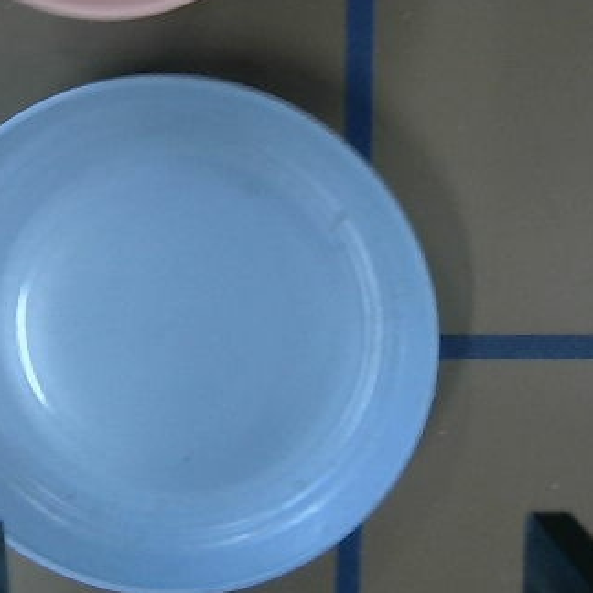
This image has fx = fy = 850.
The gripper's remaining advance to be level with the blue plate at (167, 321) is 18 centimeters.
